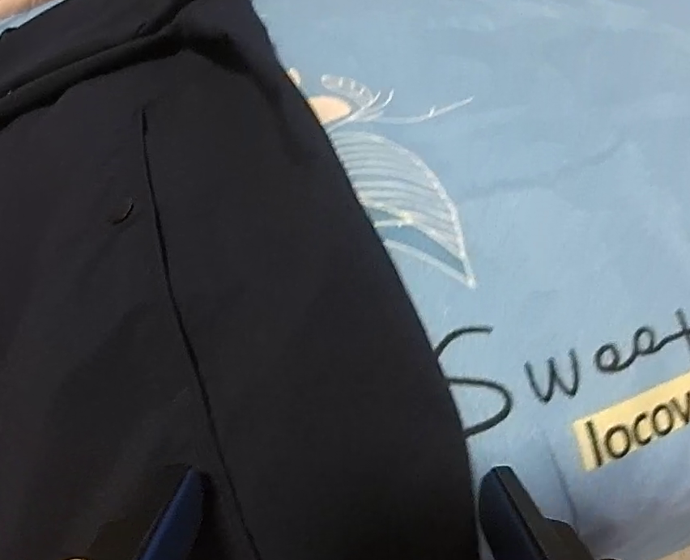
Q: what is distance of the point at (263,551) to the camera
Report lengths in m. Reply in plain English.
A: The point at (263,551) appears at a camera distance of 0.101 meters.
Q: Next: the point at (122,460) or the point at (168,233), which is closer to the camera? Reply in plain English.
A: Of the point at (122,460) and the point at (168,233), nearest the camera position is the point at (122,460).
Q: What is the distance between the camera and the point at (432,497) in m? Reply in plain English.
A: Measured from the camera, the point at (432,497) is 0.105 meters away.
